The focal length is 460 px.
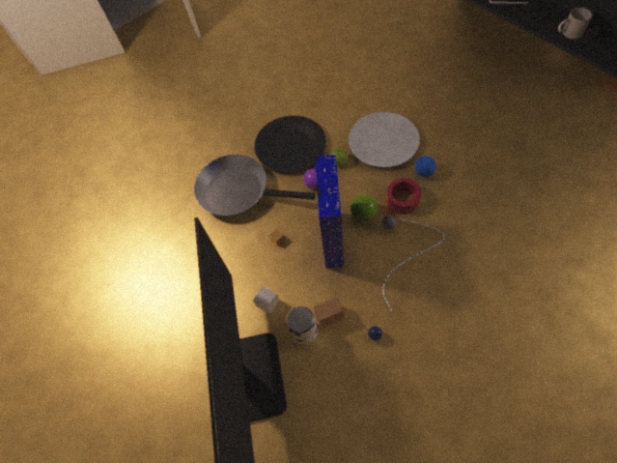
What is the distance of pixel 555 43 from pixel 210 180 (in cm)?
136.9

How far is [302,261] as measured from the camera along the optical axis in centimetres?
139.0

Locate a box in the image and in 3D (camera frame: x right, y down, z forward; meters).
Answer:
(329, 311), at (0.057, 0.216, 1.244)

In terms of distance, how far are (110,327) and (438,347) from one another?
931 mm

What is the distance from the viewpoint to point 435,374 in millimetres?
1199

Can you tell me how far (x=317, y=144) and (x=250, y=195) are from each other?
294 mm

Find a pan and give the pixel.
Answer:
(236, 186)

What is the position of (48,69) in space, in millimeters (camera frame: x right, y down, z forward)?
(-1063, -664, 1889)

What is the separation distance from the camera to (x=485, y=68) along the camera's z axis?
5.589ft

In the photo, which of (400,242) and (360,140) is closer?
(400,242)

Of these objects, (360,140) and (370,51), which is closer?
(360,140)

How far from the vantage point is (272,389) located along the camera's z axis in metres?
1.21

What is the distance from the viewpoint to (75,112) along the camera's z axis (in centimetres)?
178.3

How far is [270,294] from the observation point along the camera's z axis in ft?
4.25

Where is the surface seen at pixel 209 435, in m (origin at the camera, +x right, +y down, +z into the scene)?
(-0.254, 0.519, 1.178)

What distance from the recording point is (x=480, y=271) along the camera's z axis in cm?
132.5

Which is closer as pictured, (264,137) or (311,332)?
(311,332)

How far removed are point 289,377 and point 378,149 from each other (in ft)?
2.62

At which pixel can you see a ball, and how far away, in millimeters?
(425, 166), 1444 millimeters

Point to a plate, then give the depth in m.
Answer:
(383, 139), 1.580 m

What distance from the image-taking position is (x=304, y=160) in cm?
156.0
